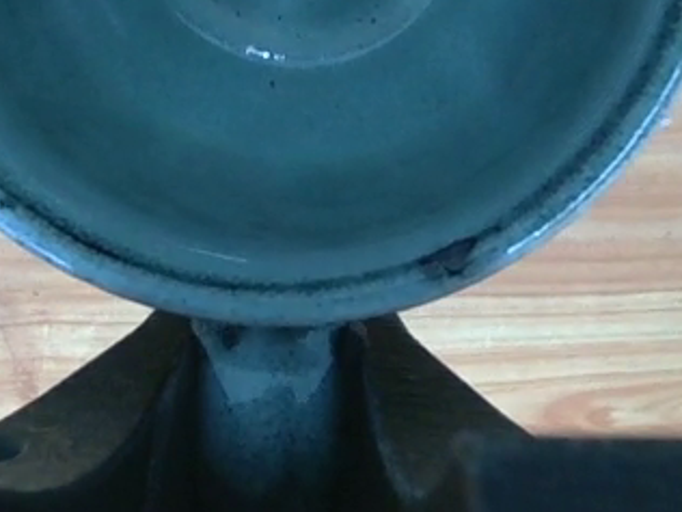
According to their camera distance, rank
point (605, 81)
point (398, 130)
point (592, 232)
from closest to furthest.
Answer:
point (605, 81)
point (398, 130)
point (592, 232)

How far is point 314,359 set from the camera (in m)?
0.103

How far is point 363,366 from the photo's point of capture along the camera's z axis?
0.100m

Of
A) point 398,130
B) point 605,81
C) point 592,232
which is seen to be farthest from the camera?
point 592,232

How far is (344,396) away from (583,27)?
4.6 centimetres

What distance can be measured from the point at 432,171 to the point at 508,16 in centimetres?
2.3

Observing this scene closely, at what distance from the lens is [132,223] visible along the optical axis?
0.302 feet

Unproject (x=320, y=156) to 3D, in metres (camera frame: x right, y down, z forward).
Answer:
(-0.003, -0.012, 0.112)

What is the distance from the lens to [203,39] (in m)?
0.120

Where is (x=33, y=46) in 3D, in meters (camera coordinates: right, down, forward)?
(-0.034, -0.023, 0.100)

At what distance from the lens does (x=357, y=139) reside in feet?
0.372

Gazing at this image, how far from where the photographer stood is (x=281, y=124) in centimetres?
11.6

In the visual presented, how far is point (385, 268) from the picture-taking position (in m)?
0.089

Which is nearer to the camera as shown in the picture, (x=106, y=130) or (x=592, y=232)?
(x=106, y=130)

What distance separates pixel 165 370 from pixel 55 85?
34 millimetres

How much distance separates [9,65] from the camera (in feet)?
0.315

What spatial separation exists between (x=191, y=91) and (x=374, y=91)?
23 mm

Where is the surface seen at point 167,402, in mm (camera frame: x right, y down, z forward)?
(-16, 14, 90)

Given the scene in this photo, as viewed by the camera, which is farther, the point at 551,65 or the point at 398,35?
the point at 398,35

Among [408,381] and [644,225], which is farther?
[644,225]

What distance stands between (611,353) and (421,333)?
0.044 meters

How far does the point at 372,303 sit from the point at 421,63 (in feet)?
0.138

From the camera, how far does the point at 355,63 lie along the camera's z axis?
0.122 m
